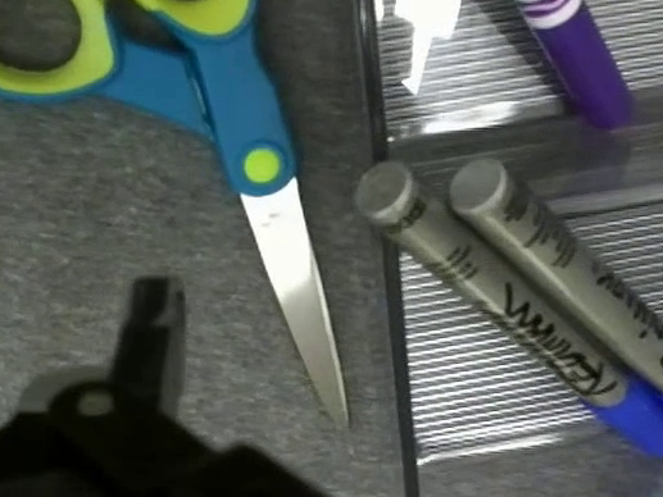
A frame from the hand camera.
Q1. What depth does the camera see the spot at pixel (590, 91) at in inches? Answer in a sentence.
A1. The camera is separated from the spot at pixel (590, 91) by 10.1 inches.

Q2. Quick one: depth of the spot at pixel (459, 286) in inches? Answer in a sentence.
A2. Measured from the camera, the spot at pixel (459, 286) is 8.9 inches away.

Q3. Distance of the spot at pixel (194, 423) from camera < 7 inches? (yes/no)
A3. no

Q4. quick check: the spot at pixel (622, 314) or the spot at pixel (250, 320) closer to cam? Answer in a sentence.
A4. Comparing the spot at pixel (622, 314) with the spot at pixel (250, 320), the nearer to the camera is the spot at pixel (622, 314).

Q5. In this image, is the spot at pixel (507, 386) over 5 inches away from the camera? (yes/no)
A5. yes

Q6. If you measured straight from the spot at pixel (507, 386) to the spot at pixel (250, 320) with a ruler, what would you get in inches? Answer in a sentence.
A6. The direct distance between the spot at pixel (507, 386) and the spot at pixel (250, 320) works out to 3.4 inches.

Q7. How far away from the viewer does the spot at pixel (459, 311) sit in inches? Answer in a sentence.
A7. The camera is separated from the spot at pixel (459, 311) by 11.7 inches.

